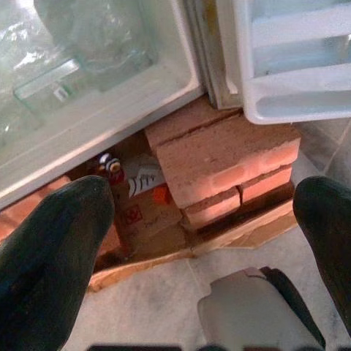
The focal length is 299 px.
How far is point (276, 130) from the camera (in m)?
0.413
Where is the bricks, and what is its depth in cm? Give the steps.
Location: (221, 158)
Edge pixels: (166, 179), (293, 127)
Apparent size = sqrt((293 - 166)**2 + (179 - 127)**2) = 137 px
Physical size ~ 19.0 cm
Distance from the camera = focal length * physical size / apparent size = 299 * 19.0 / 137 = 41.5 cm
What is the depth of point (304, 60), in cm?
25.9
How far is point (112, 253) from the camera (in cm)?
52.6
